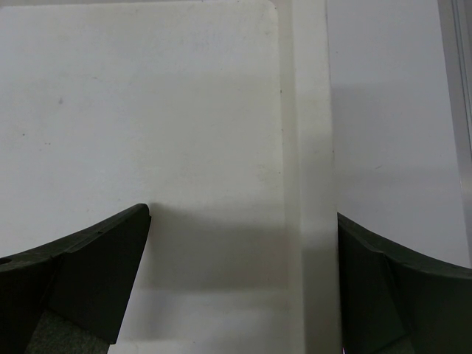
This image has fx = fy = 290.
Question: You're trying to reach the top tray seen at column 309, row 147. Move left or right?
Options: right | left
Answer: right

